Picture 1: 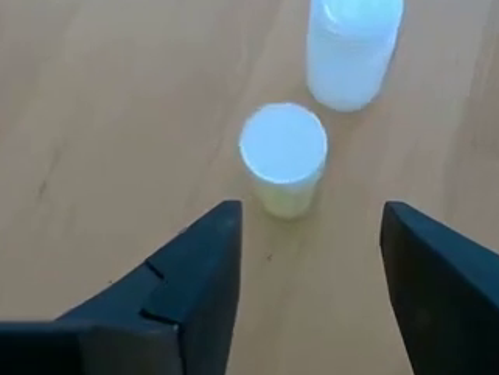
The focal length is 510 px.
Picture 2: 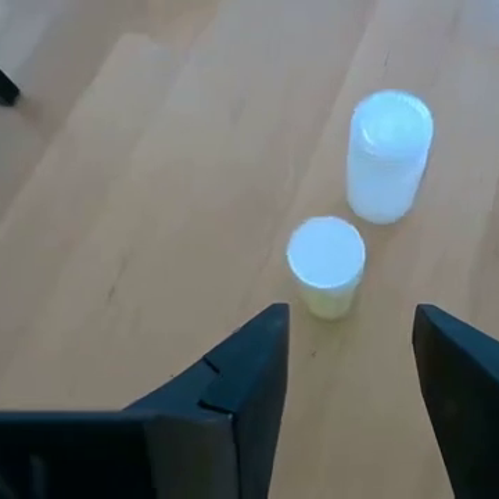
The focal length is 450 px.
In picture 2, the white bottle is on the right.
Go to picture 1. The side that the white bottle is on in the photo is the right.
